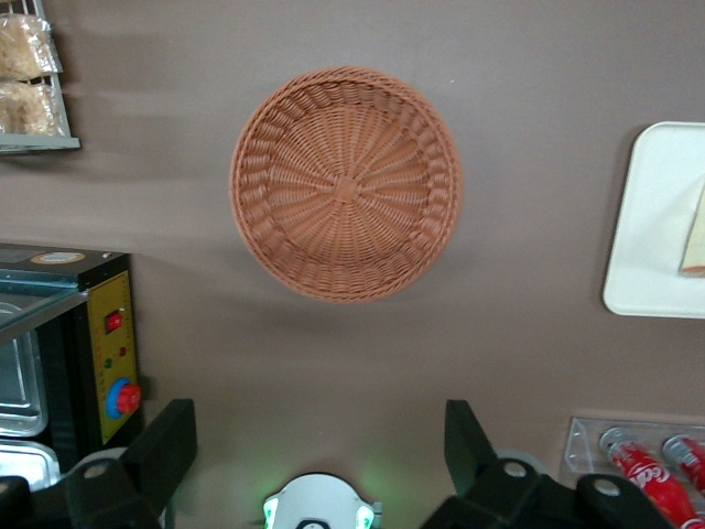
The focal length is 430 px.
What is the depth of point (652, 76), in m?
0.54
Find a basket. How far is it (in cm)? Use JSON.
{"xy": [344, 184], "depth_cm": 58.1}
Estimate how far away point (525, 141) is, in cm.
56.8
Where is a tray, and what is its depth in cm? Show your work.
Location: (655, 220)
Edges: (653, 125), (653, 316)
Apparent span = 316 - 125 = 191 px
Real span ≈ 26.9 cm
Depth = focal length * real span / apparent span = 430 * 26.9 / 191 = 60.6 cm
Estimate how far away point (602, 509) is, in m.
0.09
